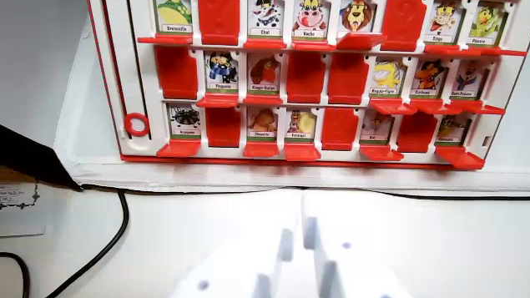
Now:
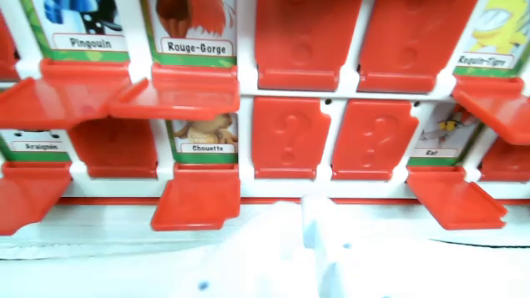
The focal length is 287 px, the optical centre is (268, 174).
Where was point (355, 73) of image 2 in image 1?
[326, 95]
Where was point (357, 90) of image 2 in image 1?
[328, 103]
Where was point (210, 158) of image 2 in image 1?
[263, 138]
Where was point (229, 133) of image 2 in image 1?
[272, 126]
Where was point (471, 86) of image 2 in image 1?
[379, 101]
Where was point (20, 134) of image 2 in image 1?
[179, 125]
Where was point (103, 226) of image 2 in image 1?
[206, 174]
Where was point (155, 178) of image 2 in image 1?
[237, 146]
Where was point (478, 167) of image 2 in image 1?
[396, 143]
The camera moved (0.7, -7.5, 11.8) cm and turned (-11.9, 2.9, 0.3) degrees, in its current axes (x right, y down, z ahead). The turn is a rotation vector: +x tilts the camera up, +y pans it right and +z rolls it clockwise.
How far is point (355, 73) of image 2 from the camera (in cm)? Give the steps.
In image 1: (326, 95)
Lens distortion: small
Without the rotation = (326, 95) rotated by (11.9, -2.9, -0.3) degrees = (315, 27)
Shift in y = 27 - 73 = -46 px
Pixels from centre = 27 - 174 = -147 px
Depth = (focal length * move down - pixels from centre * move ahead) / shift = (287 * (-7.5) - (-147) * 11.8) / (-46) = (-2152.5 - (-1734.6)) / (-46) = -417.9 / (-46) = 9.1 cm
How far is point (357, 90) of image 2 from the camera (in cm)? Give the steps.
In image 1: (328, 103)
Lens distortion: small
Without the rotation = (328, 103) rotated by (11.9, -2.9, -0.3) degrees = (316, 36)
Shift in y = 36 - 90 = -54 px
Pixels from centre = 36 - 174 = -138 px
Depth = (focal length * move down - pixels from centre * move ahead) / shift = (287 * (-7.5) - (-138) * 11.8) / (-54) = (-2152.5 - (-1628.4)) / (-54) = -524.1 / (-54) = 9.7 cm
